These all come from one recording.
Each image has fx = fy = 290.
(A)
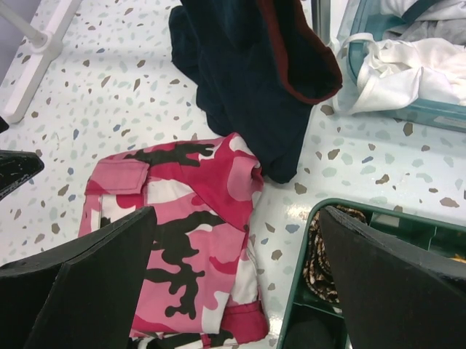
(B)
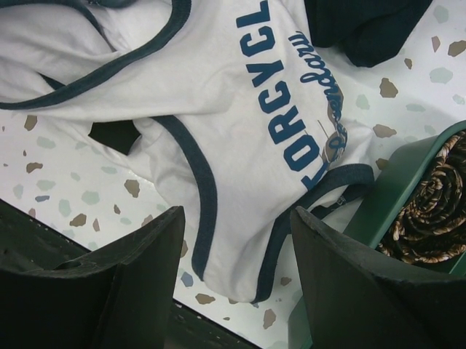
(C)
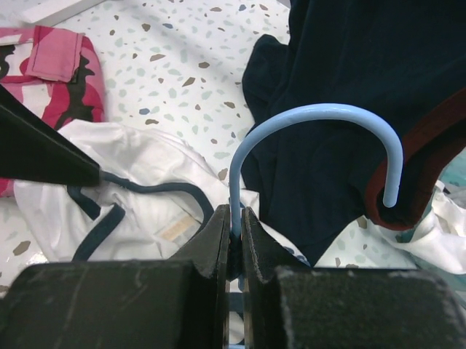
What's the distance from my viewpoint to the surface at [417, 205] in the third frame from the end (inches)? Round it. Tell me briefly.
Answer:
14 inches.
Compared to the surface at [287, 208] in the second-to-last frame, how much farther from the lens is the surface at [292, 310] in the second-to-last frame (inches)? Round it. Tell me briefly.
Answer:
Roughly 2 inches.
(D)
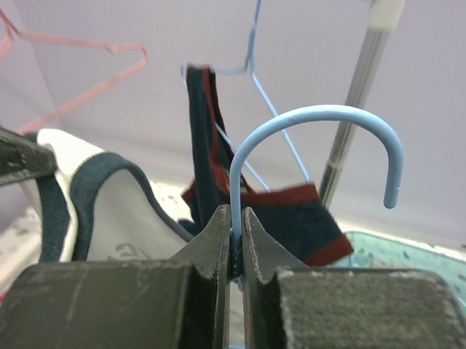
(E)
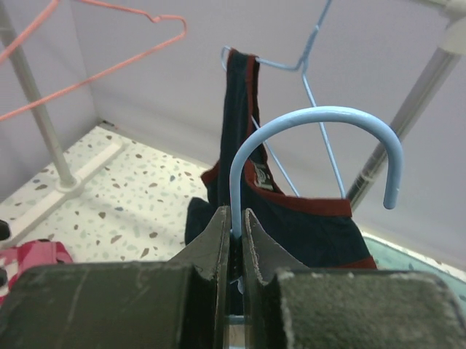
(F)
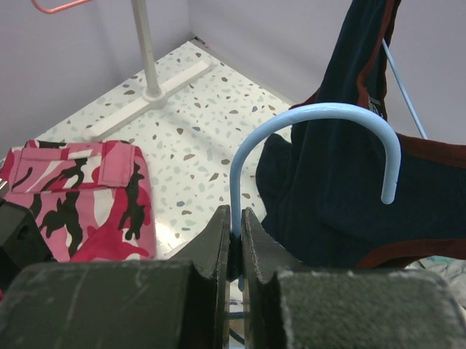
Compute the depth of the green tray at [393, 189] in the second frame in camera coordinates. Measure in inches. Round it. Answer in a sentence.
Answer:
That's 8 inches.
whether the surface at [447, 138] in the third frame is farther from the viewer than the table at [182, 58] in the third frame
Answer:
No.
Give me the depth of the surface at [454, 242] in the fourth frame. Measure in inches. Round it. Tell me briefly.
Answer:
29 inches or so.
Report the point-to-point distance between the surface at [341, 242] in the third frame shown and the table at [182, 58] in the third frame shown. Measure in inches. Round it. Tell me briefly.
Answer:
Just about 15 inches.
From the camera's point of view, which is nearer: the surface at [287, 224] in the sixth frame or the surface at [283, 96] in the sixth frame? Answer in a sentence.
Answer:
The closer one is the surface at [287, 224] in the sixth frame.
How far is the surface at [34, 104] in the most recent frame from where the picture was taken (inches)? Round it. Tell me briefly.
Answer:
Maybe 24 inches.
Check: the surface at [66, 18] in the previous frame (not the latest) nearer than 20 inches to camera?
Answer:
No.
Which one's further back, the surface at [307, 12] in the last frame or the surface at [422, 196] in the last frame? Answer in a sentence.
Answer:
I'd go with the surface at [307, 12] in the last frame.
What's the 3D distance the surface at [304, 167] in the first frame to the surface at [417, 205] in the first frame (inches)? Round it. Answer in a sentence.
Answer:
It's about 6 inches.
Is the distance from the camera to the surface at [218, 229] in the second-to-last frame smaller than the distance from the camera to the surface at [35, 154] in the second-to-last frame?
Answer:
Yes.
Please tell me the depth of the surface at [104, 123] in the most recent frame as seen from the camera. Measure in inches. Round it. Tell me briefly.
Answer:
Roughly 25 inches.
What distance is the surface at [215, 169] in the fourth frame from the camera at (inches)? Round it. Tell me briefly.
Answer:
15 inches from the camera.
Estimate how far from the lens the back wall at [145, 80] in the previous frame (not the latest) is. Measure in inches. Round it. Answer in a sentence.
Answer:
Its depth is about 29 inches.
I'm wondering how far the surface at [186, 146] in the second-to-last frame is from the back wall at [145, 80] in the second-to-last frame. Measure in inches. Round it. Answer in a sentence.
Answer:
It comes to 8 inches.
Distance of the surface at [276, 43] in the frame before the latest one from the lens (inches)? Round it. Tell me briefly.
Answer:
Roughly 22 inches from the viewpoint.
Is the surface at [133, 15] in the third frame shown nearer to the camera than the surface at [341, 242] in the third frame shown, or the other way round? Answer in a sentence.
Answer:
It's the surface at [341, 242] in the third frame shown.
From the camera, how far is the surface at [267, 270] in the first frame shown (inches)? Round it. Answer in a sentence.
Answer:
The camera is 15 inches from the surface at [267, 270] in the first frame shown.
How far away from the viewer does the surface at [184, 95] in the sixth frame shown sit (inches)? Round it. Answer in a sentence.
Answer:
The surface at [184, 95] in the sixth frame shown sits about 28 inches away.
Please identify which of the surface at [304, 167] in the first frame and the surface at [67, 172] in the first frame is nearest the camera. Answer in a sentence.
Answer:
The surface at [304, 167] in the first frame is in front.
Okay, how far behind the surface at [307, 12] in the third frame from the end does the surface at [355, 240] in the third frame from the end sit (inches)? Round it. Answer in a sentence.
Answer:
The gap is 9 inches.
